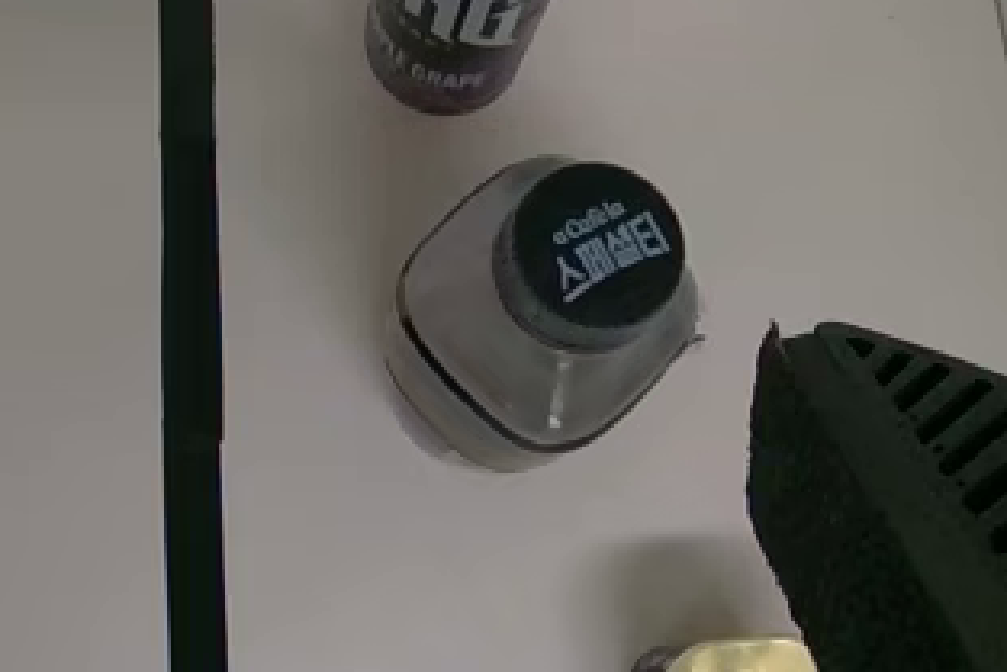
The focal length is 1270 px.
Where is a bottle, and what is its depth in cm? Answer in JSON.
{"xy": [548, 303], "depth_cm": 26.8}
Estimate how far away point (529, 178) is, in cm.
30.6
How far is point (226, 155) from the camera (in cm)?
44.1
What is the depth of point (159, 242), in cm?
43.1
